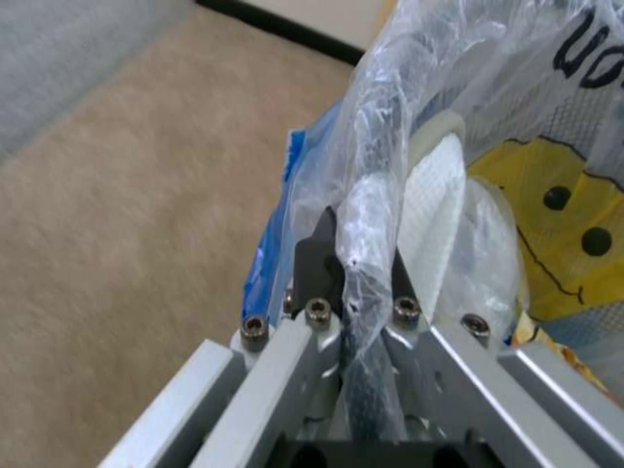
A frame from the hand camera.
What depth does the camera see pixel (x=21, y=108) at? Pixel (x=21, y=108) appears at a camera distance of 55.6 centimeters.
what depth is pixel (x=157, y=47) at Pixel (x=157, y=47) is at a depth of 77.7 centimeters.
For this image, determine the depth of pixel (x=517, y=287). Looking through the camera, pixel (x=517, y=287) is about 18.1 centimeters away.
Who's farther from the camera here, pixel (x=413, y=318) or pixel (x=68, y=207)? In this photo, of pixel (x=413, y=318) and pixel (x=68, y=207), the more distant one is pixel (x=68, y=207).
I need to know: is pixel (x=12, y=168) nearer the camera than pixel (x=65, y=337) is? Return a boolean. False
